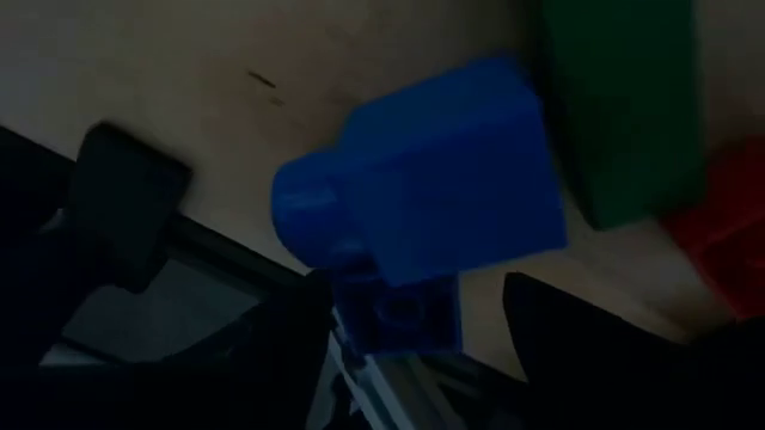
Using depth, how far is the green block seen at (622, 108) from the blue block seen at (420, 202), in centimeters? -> 4.3 cm.
